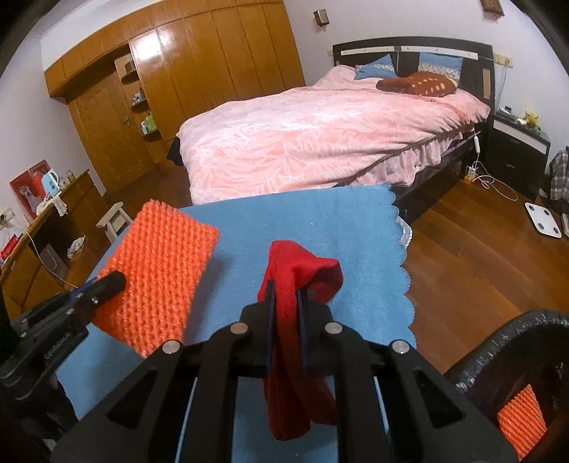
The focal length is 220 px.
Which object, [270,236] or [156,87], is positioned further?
[156,87]

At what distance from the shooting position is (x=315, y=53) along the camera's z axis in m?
2.258

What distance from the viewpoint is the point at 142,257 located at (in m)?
0.163

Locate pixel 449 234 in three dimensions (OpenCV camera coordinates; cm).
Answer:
(75.6, 0.3, 79.9)

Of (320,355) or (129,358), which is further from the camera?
(129,358)

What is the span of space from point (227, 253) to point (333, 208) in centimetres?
16.3

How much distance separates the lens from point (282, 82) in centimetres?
269.4

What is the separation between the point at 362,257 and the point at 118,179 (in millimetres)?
3758

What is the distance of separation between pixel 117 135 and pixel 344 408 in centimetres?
373.3

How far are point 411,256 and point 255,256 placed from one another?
0.757 meters

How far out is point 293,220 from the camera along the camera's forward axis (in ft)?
1.028

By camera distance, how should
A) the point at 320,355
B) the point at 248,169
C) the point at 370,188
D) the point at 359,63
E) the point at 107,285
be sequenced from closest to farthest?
1. the point at 320,355
2. the point at 107,285
3. the point at 370,188
4. the point at 248,169
5. the point at 359,63

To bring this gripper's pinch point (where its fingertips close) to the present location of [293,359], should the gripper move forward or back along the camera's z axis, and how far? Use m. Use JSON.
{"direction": "back", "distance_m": 0.045}

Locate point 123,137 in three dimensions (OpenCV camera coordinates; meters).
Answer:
(-2.431, -1.452, 2.378)

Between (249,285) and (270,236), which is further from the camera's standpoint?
(270,236)

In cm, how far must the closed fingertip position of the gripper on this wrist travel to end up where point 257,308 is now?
4.0

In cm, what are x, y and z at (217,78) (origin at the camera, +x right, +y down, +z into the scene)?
(-89.8, -205.6, 226.6)

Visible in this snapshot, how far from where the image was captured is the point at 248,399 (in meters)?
0.146

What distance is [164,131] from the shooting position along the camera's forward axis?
232.2cm

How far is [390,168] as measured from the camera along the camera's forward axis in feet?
2.171

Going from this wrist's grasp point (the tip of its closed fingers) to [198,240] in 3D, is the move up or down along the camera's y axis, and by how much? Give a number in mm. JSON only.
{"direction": "up", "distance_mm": 30}

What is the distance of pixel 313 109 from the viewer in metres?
0.792

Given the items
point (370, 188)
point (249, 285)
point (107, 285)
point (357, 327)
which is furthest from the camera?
point (370, 188)

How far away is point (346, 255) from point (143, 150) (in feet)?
11.539

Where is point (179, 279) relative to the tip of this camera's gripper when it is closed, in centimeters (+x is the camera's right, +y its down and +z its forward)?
(-9.5, 0.4, 4.5)

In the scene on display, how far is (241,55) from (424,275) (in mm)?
3203

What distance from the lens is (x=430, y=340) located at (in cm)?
52.7
